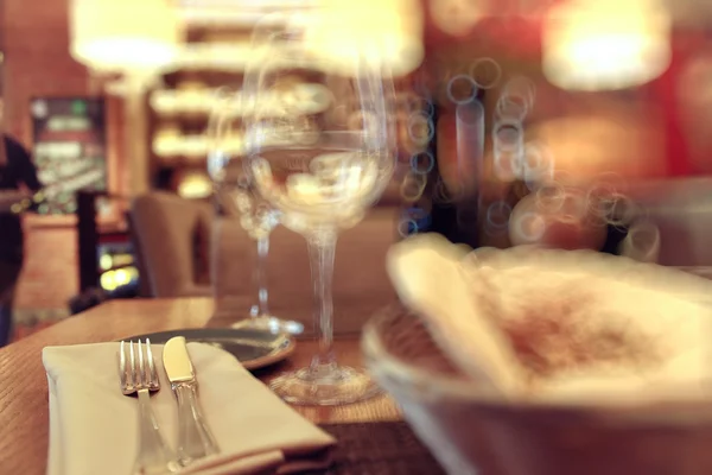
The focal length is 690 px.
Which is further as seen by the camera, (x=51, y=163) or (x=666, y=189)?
(x=51, y=163)

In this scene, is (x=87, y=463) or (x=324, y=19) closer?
(x=87, y=463)

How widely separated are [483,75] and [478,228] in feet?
4.23

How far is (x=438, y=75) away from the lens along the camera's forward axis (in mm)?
5418

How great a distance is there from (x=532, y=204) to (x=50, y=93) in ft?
12.2

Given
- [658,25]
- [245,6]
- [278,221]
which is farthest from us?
[245,6]

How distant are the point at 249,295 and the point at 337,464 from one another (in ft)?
2.42

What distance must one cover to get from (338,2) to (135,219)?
136 centimetres

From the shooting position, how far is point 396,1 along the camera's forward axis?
303 centimetres

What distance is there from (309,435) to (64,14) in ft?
18.6

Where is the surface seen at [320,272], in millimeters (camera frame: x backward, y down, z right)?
(-522, 27, -27)

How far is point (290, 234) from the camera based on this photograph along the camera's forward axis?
1136 mm

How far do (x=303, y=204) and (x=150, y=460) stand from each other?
26 cm

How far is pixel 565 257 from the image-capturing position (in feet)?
1.22

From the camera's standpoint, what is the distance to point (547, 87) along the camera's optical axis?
568 centimetres

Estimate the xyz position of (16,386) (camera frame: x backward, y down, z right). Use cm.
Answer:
(-47, 10, -23)

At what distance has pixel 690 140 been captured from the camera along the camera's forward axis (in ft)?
19.1

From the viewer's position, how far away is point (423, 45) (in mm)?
5484

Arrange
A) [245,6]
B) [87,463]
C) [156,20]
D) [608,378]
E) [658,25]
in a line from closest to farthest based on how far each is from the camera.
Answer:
[608,378], [87,463], [156,20], [658,25], [245,6]

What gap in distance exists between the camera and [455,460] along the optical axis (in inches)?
8.6

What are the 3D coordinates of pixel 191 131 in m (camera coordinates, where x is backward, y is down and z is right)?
(-5.61, -0.87, -1.34)

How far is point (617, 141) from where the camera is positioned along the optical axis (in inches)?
231

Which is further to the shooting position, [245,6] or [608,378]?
[245,6]
